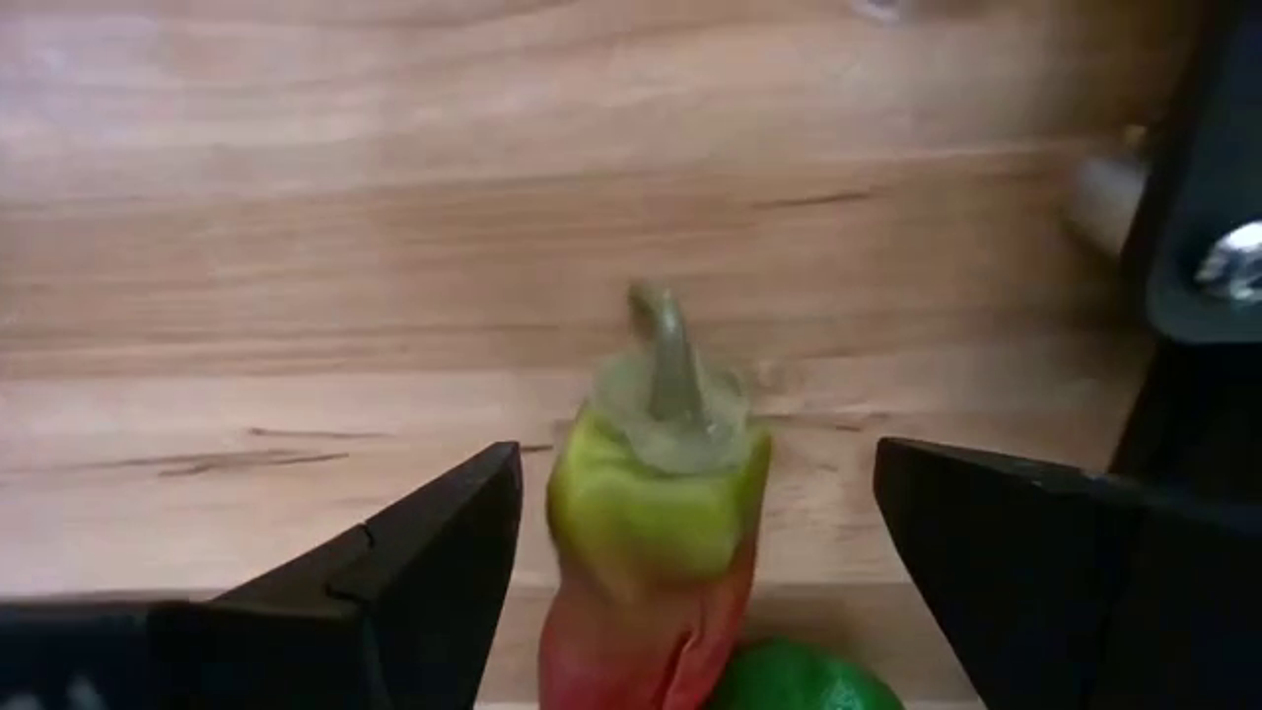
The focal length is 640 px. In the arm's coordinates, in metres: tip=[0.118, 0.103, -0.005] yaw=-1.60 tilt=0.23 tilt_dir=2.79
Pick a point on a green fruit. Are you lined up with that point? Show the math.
Green fruit: at (781, 677)
Spot straight below the gripper: (705, 461)
Offset right in the picture ~ 0.019 m
Offset up in the picture ~ -0.052 m
Picture right, in the arm's axes = (cos(yaw), sin(yaw)) = (cos(-1.60), sin(-1.60)) = (-0.029, -1.000)
Picture up, in the arm's axes = (-sin(yaw), cos(yaw)) = (1.000, -0.029)
Move = offset right * picture right + offset up * picture up = 0.019 * (-0.029, -1.000) + (-0.052) * (1.000, -0.029) = (-0.053, -0.017) m
Goal = tip + move = (0.118, 0.103) + (-0.053, -0.017) = (0.065, 0.086) m
Length of the move = sqrt((-0.053)**2 + (-0.017)**2) = 0.056 m
Lined up (within 0.02 m)? 0.056 >= 0.02, so no
